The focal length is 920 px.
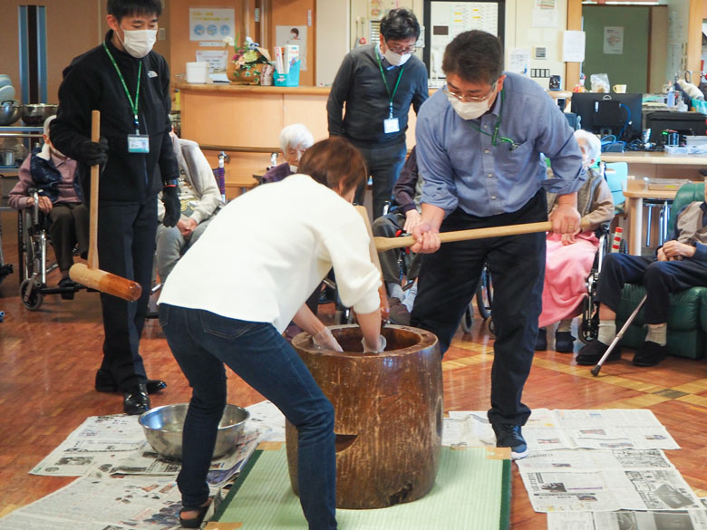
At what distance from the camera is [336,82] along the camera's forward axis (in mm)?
4938

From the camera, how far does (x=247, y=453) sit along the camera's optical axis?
111 inches

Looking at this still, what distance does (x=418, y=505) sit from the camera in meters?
2.32

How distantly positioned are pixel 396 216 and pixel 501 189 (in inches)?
75.7

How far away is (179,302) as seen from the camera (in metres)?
1.97

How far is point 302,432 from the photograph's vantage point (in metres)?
1.98

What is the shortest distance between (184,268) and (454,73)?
895mm

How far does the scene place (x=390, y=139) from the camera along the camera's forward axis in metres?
5.00

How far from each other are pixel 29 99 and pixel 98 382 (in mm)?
7363

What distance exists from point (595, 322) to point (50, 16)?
7.90 m

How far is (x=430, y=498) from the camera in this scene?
2.37 metres

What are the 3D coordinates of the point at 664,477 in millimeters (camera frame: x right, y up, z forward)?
(874, -596, 2594)

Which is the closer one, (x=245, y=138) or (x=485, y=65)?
(x=485, y=65)

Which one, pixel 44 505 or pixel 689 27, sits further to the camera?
pixel 689 27

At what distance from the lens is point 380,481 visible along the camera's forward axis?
228 centimetres

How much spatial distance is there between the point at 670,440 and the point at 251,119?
4.54 m

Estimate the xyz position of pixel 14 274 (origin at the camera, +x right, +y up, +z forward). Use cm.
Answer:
(-226, -7, 616)

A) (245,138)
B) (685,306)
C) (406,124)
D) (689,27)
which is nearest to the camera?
(685,306)

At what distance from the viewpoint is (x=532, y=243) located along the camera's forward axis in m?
2.64

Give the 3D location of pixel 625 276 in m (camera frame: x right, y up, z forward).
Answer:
(1.21, -0.05, 4.10)

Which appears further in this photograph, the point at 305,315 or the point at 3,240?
the point at 3,240

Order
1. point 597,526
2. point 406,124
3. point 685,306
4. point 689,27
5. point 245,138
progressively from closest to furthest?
1. point 597,526
2. point 685,306
3. point 406,124
4. point 245,138
5. point 689,27

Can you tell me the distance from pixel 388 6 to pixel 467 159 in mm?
6813
